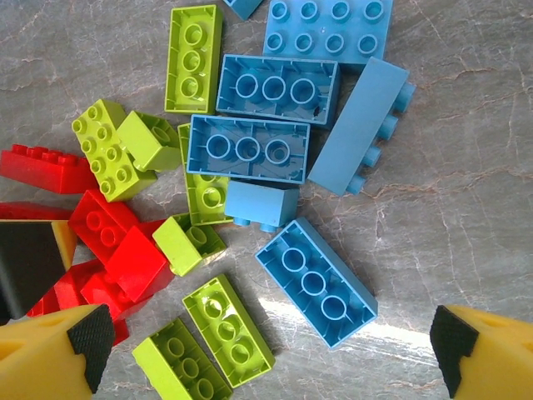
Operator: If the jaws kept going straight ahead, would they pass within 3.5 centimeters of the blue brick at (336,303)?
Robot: No.
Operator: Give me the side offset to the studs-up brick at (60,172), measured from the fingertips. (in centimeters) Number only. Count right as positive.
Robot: -14
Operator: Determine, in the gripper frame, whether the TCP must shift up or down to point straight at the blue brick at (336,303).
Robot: down
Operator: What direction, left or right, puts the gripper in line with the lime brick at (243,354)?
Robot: left
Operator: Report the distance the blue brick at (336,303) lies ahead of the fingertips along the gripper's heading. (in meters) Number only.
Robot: 0.06
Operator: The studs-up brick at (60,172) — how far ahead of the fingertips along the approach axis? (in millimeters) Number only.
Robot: 134
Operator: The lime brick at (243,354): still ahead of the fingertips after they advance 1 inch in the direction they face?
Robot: Yes.
